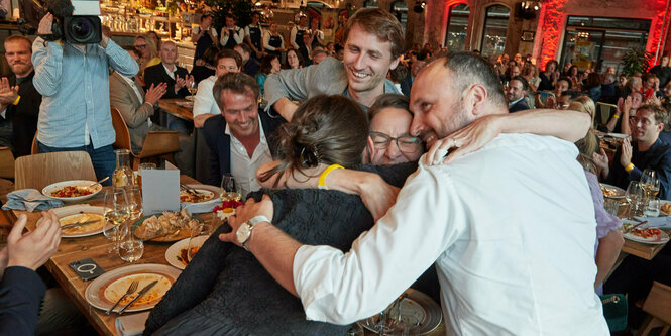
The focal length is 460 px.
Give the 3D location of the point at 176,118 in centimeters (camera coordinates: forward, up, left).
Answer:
(577, 61, 198)

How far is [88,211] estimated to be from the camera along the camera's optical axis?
7.32 feet

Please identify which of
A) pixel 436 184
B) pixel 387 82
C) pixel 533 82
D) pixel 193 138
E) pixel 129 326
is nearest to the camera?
pixel 436 184

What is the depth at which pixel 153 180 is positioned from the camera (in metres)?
2.09

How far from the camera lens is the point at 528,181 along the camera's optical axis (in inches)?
44.0

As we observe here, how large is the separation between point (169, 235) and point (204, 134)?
1.23 metres

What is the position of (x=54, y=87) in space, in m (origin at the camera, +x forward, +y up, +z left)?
(3.02, 0.52, 1.82)

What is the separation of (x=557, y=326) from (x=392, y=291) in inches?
17.4

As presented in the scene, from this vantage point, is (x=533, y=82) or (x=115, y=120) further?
(x=533, y=82)

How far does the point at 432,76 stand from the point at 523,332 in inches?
28.2

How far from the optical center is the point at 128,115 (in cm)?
441

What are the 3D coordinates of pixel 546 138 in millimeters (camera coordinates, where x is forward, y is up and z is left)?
(1295, 82, -587)

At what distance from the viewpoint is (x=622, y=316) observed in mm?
2107

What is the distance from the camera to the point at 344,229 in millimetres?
1154

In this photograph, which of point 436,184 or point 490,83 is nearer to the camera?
point 436,184

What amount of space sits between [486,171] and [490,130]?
0.53 ft

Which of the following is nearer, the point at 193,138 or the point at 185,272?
the point at 185,272

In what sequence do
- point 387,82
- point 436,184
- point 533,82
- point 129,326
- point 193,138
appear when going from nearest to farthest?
1. point 436,184
2. point 129,326
3. point 387,82
4. point 193,138
5. point 533,82

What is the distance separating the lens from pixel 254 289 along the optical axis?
109 centimetres

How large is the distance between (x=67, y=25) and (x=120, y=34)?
20.2ft

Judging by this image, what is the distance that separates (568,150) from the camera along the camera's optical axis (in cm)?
135

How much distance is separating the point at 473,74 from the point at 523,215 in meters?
0.44

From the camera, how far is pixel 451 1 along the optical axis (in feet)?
53.1
